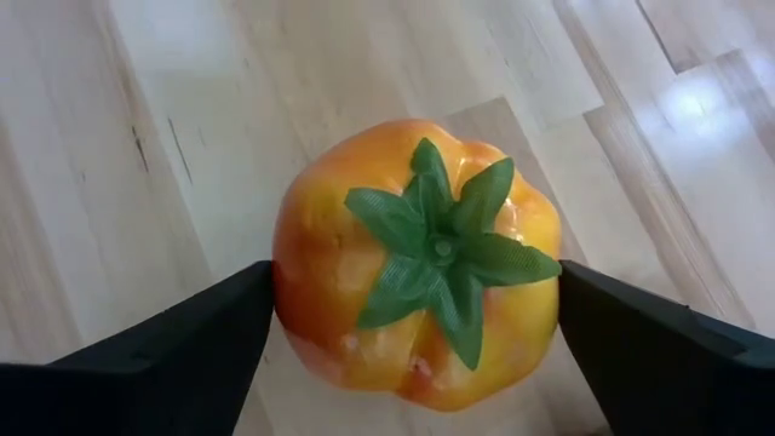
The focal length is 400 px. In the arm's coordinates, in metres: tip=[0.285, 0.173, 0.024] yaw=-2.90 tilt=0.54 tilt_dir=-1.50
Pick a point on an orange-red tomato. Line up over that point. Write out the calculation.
Orange-red tomato: pixel (418, 262)
Spot straight below the gripper: (424, 283)
Gap right in the picture ≈ -0.006 m
Gap up in the picture ≈ 0.004 m
Picture right, in the arm's axes = (cos(yaw), sin(yaw)) = (cos(-2.90), sin(-2.90)) = (-0.971, -0.239)
Picture up, in the arm's axes = (-sin(yaw), cos(yaw)) = (0.239, -0.971)
Move = gap right × picture right + gap up × picture up = -0.006 × (-0.971, -0.239) + 0.004 × (0.239, -0.971) = (0.007, -0.002) m
Goal = tip + move = (0.285, 0.173) + (0.007, -0.002) = (0.292, 0.171) m
Length of the move = √(0.007² + (-0.002)²) = 0.007 m
Lined up before moving (within 0.02 m)? 0.007 < 0.02, so yes
